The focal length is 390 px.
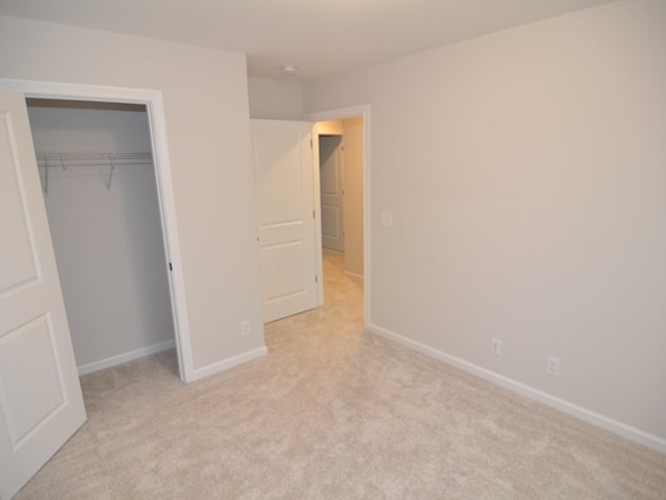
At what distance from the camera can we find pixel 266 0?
1945 millimetres

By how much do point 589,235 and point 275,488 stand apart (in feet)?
7.47

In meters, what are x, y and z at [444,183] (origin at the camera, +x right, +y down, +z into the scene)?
(0.87, -0.52, 2.98)

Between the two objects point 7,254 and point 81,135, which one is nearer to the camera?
point 7,254

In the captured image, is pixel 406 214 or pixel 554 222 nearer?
pixel 554 222

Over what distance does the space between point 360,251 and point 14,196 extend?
4.04 metres

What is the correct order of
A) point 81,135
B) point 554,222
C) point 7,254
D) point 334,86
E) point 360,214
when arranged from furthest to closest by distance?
point 360,214 > point 334,86 > point 81,135 > point 554,222 > point 7,254

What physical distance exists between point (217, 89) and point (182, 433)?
2386 millimetres

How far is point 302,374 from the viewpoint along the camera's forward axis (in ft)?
10.2

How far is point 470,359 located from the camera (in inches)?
121

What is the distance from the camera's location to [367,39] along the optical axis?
2.61 meters

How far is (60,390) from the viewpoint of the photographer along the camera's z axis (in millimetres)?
2378

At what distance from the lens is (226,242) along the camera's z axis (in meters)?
3.08

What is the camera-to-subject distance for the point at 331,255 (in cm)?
717

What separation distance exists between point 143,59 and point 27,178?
1032 mm

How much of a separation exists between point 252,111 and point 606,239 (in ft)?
10.3

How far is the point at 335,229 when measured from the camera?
751cm

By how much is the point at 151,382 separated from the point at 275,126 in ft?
8.34

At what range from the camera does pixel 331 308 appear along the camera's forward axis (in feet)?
14.8

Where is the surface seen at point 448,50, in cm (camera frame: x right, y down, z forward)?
(83, -144, 277)

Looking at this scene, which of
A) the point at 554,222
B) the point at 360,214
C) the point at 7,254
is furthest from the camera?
the point at 360,214

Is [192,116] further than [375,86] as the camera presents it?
No

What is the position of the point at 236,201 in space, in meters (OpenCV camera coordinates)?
(-0.77, -0.39, 3.08)
